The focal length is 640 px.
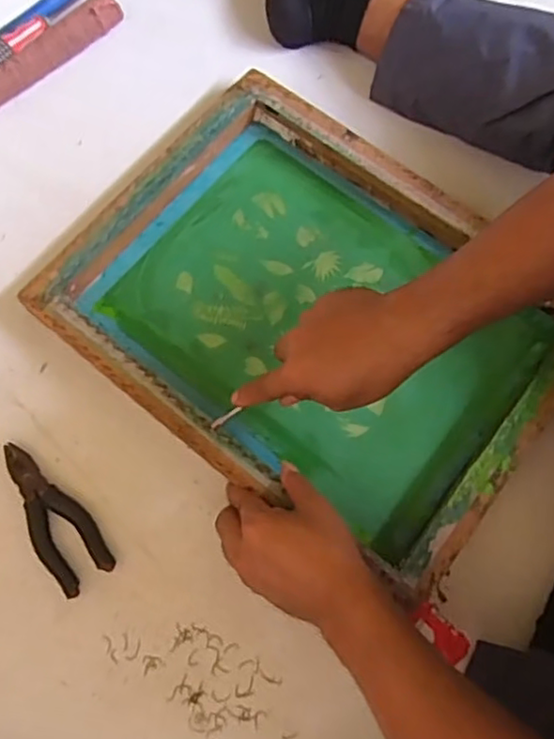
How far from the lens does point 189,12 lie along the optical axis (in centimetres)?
74.6

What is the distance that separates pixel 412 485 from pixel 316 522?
128mm

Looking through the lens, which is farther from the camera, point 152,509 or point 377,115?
point 377,115

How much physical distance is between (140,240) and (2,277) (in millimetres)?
144

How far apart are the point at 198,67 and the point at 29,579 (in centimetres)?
57.6

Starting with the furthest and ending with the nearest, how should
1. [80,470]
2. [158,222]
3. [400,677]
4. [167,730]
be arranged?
[158,222]
[80,470]
[167,730]
[400,677]

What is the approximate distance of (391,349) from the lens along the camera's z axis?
0.46 meters

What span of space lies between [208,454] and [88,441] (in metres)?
0.12

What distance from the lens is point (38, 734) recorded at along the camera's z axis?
0.52m

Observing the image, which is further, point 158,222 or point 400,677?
point 158,222

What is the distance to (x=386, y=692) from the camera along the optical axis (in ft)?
1.34

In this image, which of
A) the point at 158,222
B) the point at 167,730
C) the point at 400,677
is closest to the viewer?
the point at 400,677

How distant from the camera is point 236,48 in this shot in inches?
28.87

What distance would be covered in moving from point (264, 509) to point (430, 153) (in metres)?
0.44

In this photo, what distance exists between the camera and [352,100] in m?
0.72

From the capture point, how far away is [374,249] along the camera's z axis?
654 millimetres

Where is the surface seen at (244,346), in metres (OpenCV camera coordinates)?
(-0.032, -0.024, 0.624)

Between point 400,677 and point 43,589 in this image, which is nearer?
point 400,677

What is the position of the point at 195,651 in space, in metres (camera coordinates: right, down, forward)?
(-0.068, 0.233, 0.539)

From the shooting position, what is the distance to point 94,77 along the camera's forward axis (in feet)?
2.30

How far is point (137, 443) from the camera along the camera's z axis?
0.59m

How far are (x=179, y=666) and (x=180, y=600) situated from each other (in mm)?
50

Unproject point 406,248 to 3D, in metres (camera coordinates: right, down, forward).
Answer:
(0.132, -0.125, 0.654)
